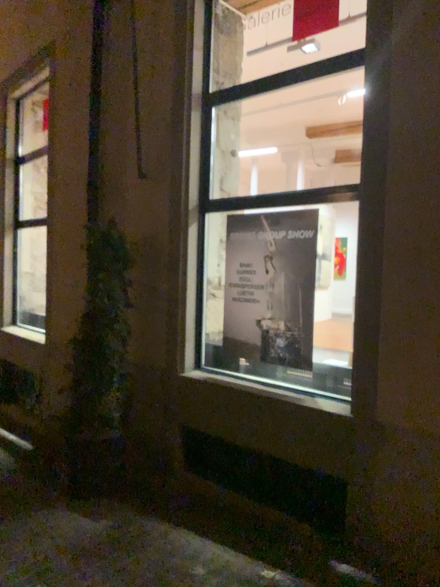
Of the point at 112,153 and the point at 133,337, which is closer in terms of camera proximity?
the point at 133,337

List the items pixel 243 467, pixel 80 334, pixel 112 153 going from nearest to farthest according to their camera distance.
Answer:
1. pixel 243 467
2. pixel 80 334
3. pixel 112 153

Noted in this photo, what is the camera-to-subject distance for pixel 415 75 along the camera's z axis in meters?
2.69

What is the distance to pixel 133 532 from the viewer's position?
10.7 feet

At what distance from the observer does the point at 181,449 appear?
406cm

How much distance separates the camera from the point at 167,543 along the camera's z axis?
310 cm

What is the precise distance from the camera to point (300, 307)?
11.4 feet

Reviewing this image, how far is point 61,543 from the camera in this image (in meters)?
3.12

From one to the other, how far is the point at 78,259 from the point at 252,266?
6.54ft

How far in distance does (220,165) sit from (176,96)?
2.27 ft

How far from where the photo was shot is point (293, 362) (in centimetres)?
352

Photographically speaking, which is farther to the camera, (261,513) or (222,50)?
(222,50)

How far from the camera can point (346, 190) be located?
330 centimetres

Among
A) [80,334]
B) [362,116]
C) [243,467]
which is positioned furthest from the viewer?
[80,334]

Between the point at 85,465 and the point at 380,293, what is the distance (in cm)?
262

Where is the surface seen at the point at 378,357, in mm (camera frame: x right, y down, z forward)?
(915, 406, 2838)

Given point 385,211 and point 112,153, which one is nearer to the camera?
point 385,211

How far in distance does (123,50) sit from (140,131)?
0.87 metres

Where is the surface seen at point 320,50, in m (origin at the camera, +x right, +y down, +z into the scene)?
(0.77, -1.78, 3.71)

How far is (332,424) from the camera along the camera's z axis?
304 cm

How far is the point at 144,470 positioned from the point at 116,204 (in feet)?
7.67

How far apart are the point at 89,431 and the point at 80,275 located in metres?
1.62

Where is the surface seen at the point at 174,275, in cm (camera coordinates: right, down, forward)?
(-37, -10, 404)
